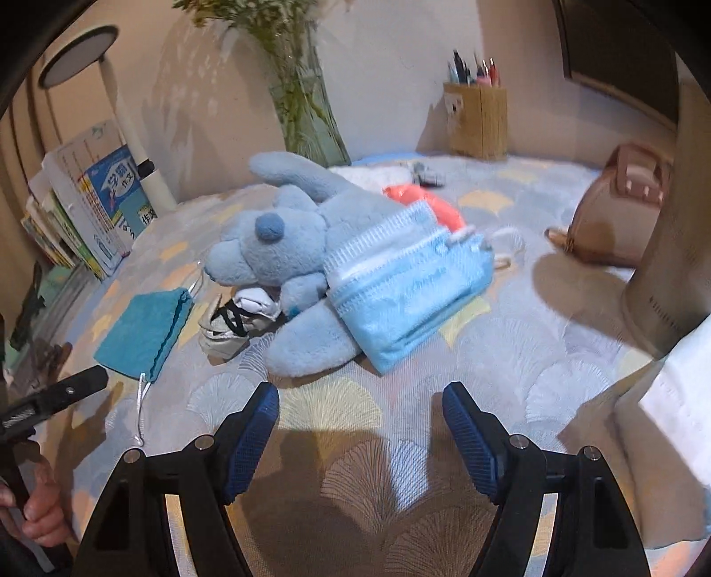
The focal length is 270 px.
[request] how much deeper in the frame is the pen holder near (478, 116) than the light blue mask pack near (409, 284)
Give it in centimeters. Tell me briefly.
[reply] Roughly 12.8 cm farther from the camera.
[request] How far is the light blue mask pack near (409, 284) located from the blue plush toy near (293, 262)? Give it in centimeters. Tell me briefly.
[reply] Estimated: 6.2 cm.
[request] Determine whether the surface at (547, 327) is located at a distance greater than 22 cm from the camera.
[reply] No.
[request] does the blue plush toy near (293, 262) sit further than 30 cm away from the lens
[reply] No.
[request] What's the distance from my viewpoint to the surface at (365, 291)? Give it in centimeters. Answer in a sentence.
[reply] I'd say 12.7 cm.
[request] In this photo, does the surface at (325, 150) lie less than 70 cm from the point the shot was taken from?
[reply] Yes.
